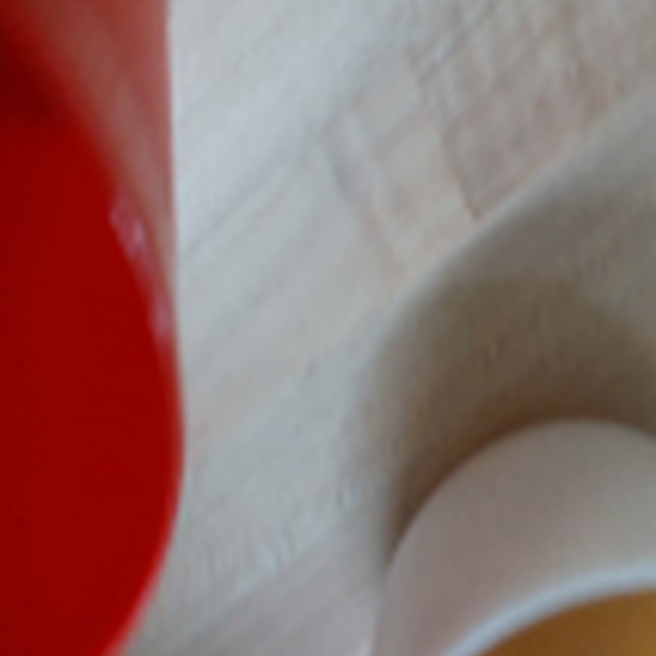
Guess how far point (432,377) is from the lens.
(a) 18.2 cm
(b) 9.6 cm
a

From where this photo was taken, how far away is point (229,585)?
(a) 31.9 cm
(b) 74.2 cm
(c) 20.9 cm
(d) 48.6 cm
c

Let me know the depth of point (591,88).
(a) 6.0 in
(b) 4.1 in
a

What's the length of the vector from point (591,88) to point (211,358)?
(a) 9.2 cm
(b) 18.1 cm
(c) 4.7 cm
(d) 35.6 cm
a

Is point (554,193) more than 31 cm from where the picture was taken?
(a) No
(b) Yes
a

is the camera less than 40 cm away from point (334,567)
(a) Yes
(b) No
a

